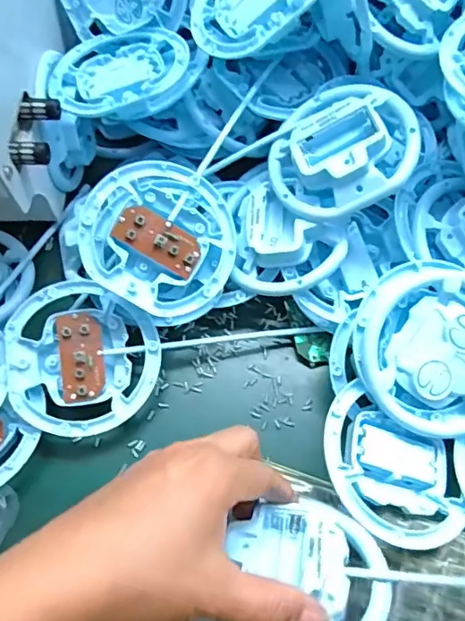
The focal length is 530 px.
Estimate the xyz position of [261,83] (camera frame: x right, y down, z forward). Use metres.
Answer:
(0.023, -0.175, 0.413)

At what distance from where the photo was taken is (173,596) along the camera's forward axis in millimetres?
220

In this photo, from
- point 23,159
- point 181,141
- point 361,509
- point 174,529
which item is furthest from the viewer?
point 181,141

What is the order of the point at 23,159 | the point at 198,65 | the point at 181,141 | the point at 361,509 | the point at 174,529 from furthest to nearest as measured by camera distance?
the point at 181,141 → the point at 198,65 → the point at 23,159 → the point at 361,509 → the point at 174,529

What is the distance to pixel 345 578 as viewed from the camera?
0.858 ft

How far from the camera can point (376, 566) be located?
276 millimetres

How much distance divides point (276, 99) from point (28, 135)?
18.8 centimetres

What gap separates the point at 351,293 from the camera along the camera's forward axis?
15.22 inches

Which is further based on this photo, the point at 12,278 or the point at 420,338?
the point at 12,278

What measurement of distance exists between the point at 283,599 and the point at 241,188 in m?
0.288

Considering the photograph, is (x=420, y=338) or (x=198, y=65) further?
(x=198, y=65)

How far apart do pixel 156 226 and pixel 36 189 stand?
99mm

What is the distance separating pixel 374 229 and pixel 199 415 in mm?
189

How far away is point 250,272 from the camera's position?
1.274ft

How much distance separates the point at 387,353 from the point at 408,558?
0.123 meters

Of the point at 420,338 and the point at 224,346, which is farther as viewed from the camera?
the point at 224,346

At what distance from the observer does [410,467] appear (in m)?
0.336

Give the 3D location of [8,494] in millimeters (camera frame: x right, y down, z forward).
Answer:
(-144, 118, 346)

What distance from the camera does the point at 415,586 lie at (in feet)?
1.015

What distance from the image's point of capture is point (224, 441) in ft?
0.935

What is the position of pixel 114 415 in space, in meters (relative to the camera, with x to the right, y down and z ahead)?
(-0.080, 0.071, 0.364)

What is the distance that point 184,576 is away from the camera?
0.223 meters

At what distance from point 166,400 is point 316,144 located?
20.9cm
